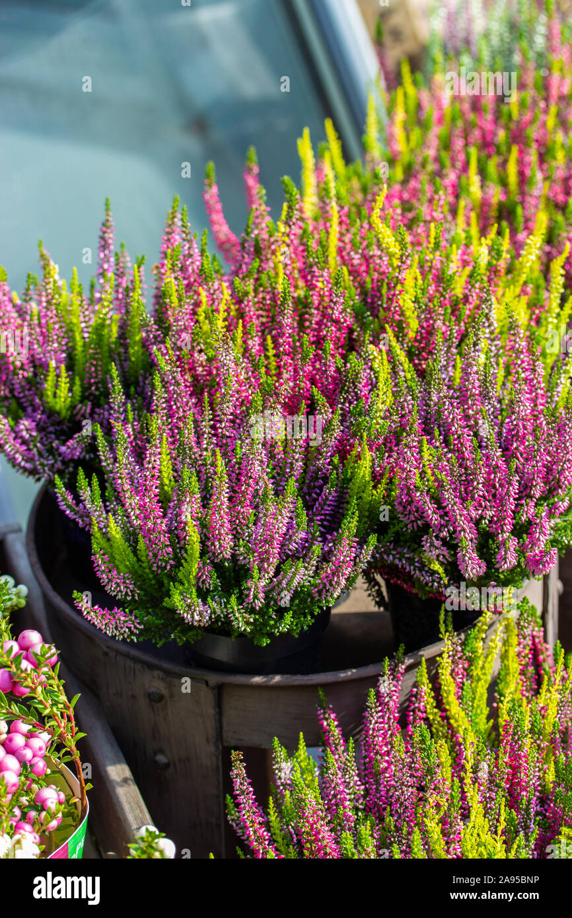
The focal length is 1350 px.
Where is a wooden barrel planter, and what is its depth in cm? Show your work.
Pixel: (211, 705)
Edges: (63, 657), (541, 606)
Apparent span = √((541 - 63)² + (657 - 606)²) = 481 px
Actual span ≈ 38.0 cm
Distance from the camera = focal length · actual span / apparent span = 1350 · 38.0 / 481 = 106.7 cm
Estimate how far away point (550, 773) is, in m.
0.982
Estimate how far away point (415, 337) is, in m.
1.110
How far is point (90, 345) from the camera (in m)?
1.140
